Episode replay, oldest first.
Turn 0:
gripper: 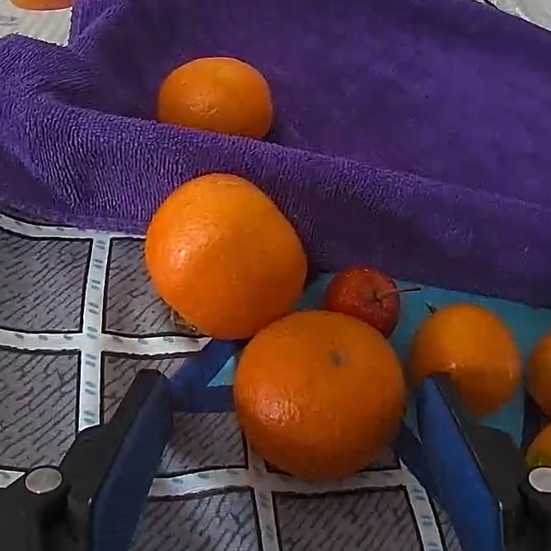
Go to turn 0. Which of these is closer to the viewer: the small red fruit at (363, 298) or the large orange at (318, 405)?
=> The large orange.
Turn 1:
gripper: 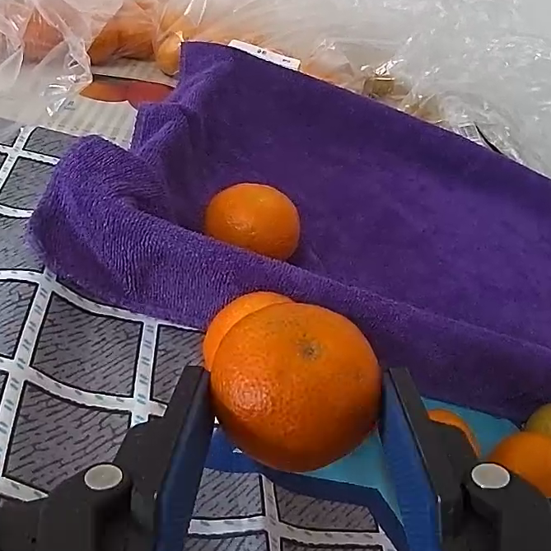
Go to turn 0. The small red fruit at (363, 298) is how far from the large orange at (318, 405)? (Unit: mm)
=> 40 millimetres.
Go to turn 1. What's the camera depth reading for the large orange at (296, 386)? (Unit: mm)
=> 101 millimetres.
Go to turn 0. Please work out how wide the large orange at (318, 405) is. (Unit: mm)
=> 39 millimetres.
